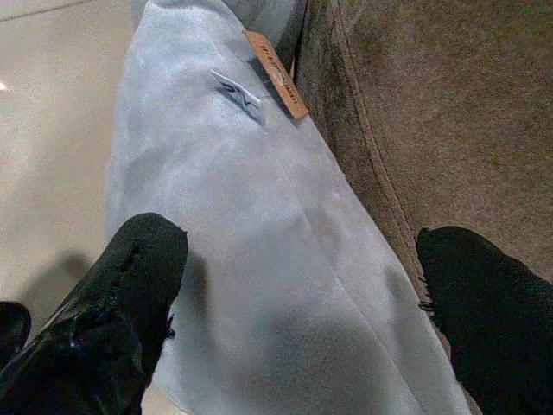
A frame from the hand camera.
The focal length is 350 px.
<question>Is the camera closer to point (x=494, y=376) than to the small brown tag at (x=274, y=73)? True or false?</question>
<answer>true</answer>
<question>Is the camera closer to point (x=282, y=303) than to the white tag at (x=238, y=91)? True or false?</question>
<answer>true</answer>
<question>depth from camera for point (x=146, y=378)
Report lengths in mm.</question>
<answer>~71mm</answer>
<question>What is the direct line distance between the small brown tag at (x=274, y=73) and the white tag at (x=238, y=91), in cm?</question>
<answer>~2.4cm</answer>
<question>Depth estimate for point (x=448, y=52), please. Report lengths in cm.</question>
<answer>~15.8cm</answer>
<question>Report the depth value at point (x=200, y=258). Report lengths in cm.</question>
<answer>~12.2cm</answer>
